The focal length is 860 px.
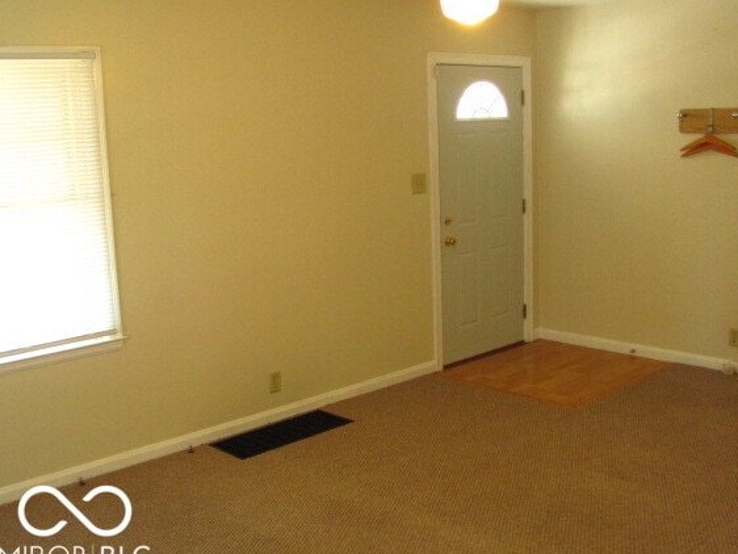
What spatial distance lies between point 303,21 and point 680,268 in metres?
2.90

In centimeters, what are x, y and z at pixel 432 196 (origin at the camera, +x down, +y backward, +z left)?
(-52, -561, -41)

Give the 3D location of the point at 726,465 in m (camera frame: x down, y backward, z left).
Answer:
(0.90, -4.08, -1.70)

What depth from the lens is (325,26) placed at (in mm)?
4888

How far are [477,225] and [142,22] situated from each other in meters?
2.71

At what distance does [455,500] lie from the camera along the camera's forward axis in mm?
3820

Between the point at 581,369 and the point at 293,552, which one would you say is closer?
the point at 293,552

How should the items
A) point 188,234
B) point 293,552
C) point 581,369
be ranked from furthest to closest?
point 581,369
point 188,234
point 293,552

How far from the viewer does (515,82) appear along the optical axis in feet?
20.0

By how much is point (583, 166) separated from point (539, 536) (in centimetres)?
334

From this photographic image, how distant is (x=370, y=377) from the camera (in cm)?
540

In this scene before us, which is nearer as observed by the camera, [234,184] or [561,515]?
[561,515]

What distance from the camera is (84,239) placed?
408 centimetres

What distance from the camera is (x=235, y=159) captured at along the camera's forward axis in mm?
4574

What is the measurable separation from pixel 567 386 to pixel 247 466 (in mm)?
2161

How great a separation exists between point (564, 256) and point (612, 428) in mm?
1978

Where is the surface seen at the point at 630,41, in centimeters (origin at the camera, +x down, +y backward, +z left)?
(-156, -572, -173)

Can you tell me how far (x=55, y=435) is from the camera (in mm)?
4070

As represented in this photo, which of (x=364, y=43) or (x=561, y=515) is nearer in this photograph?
(x=561, y=515)

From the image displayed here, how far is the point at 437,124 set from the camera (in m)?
5.58

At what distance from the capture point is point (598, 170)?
19.8 ft

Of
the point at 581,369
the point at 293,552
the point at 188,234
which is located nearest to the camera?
the point at 293,552

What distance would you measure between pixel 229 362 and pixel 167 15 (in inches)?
71.4
